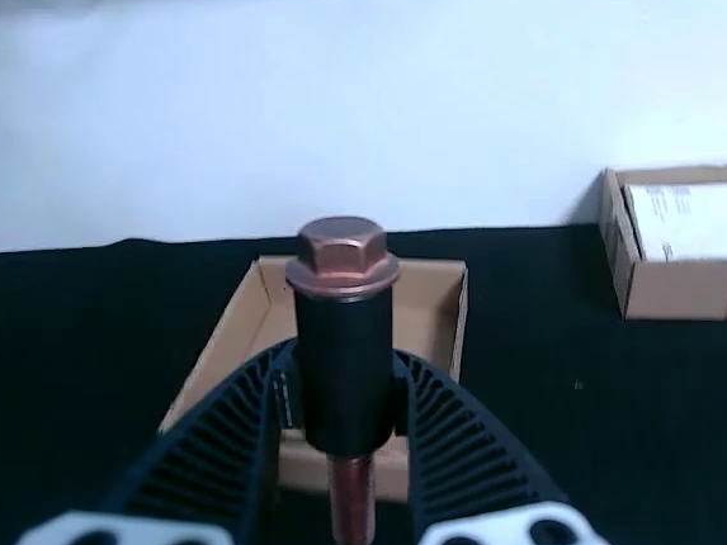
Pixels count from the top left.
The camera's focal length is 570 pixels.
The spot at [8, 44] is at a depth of 0.435 metres.
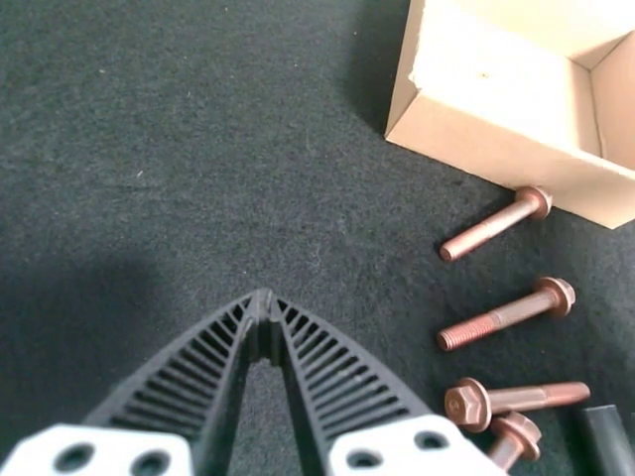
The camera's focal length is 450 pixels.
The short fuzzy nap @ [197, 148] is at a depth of 0.226 metres.
